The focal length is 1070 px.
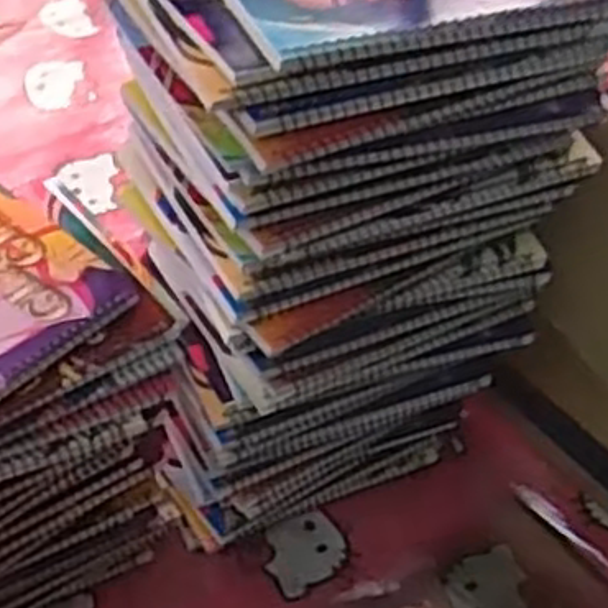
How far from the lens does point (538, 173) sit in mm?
591

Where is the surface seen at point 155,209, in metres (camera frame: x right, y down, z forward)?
(-0.082, -0.052, 0.589)

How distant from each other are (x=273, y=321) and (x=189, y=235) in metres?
0.070

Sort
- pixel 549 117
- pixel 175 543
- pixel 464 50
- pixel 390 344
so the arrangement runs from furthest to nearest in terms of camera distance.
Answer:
pixel 175 543
pixel 390 344
pixel 549 117
pixel 464 50

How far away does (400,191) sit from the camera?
0.547m

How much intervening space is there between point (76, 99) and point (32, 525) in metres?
0.583

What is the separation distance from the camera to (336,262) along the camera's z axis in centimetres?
56.4

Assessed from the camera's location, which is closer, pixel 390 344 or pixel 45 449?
pixel 45 449

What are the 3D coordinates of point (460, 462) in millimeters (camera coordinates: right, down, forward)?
(116, 119, 813)

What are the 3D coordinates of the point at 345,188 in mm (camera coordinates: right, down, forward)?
(20, -56, 527)

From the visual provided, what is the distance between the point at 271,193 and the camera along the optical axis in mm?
509

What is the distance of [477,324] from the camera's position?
26.38 inches

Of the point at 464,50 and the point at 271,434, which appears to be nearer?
the point at 464,50

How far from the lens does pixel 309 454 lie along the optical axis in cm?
69.4

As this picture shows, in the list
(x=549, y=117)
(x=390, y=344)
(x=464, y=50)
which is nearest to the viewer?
(x=464, y=50)

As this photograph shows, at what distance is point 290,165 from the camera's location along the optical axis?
0.490m

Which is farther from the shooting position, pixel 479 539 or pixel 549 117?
pixel 479 539

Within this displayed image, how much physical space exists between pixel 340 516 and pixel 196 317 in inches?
8.57

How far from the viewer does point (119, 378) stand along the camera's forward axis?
22.84 inches

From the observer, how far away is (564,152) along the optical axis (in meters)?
0.589

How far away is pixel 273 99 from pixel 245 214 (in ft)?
0.205

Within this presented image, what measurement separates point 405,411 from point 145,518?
0.612 feet
